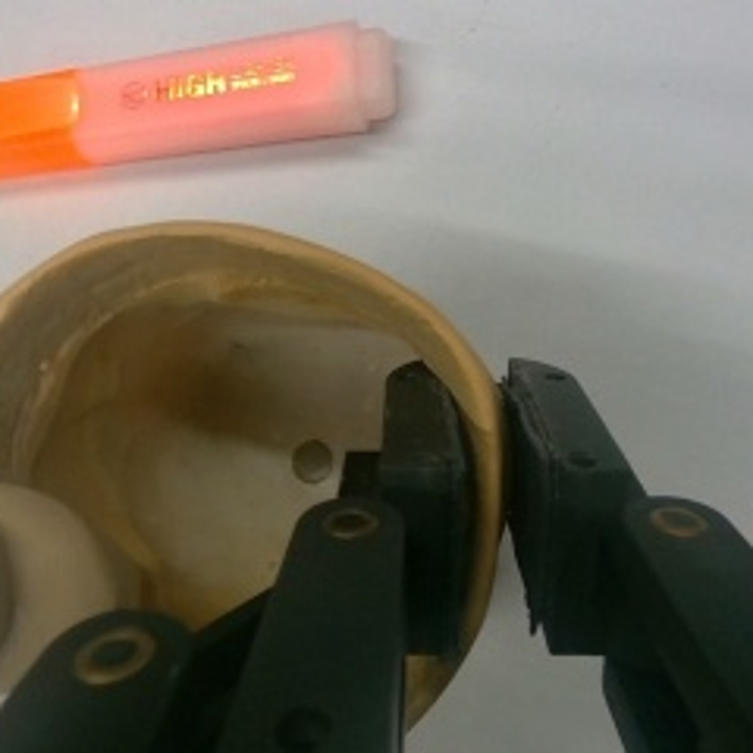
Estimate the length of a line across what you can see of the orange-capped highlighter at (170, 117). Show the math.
Actual size ≈ 2.2 cm
Opposite edges: (162, 59), (175, 152)
Apparent size = √((175 - 162)² + (152 - 59)²) = 94 px
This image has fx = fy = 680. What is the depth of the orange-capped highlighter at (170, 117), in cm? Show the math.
Depth = focal length × actual size / apparent size = 680 × 2.2 / 94 = 15.9 cm
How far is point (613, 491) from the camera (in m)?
0.07
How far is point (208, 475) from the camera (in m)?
0.14
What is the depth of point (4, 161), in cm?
17.4
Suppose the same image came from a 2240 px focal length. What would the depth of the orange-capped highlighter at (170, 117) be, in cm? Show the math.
Depth = focal length × actual size / apparent size = 2240 × 2.2 / 94 = 52.4 cm
